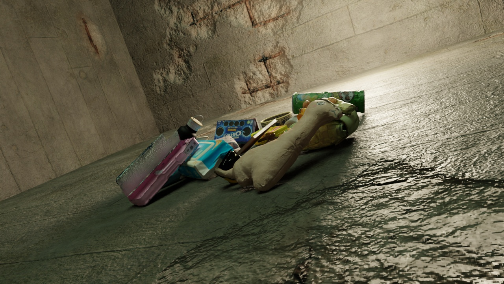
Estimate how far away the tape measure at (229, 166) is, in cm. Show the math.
Edge pixels: (240, 155), (224, 179)
Physical size parallel to the image plane ≈ 6.3 cm
Size in pixels = √((240 − 224)² + (179 − 155)²) = 29 px
Focal length ≈ 360 px
Distance = focal length × physical size ÷ size in pixels = 360 × 6.3 ÷ 29 = 78.2 cm
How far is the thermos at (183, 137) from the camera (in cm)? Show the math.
Edge pixels: (197, 115), (162, 173)
Physical size parallel to the image plane ≈ 20.6 cm
Size in pixels = √((197 − 162)² + (173 − 115)²) = 68 px
Distance = focal length × physical size ÷ size in pixels = 360 × 20.6 ÷ 68 = 109.1 cm
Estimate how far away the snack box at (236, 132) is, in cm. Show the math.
Edge pixels: (215, 132), (259, 129)
Physical size parallel to the image plane ≈ 15.4 cm
Size in pixels = √((259 − 215)² + (132 − 129)²) = 44 px
Distance = focal length × physical size ÷ size in pixels = 360 × 15.4 ÷ 44 = 126.0 cm
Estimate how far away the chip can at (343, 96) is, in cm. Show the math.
Edge pixels: (291, 102), (364, 101)
Physical size parallel to the image plane ≈ 22.9 cm
Size in pixels = √((364 − 291)² + (102 − 101)²) = 73 px
Distance = focal length × physical size ÷ size in pixels = 360 × 22.9 ÷ 73 = 112.9 cm
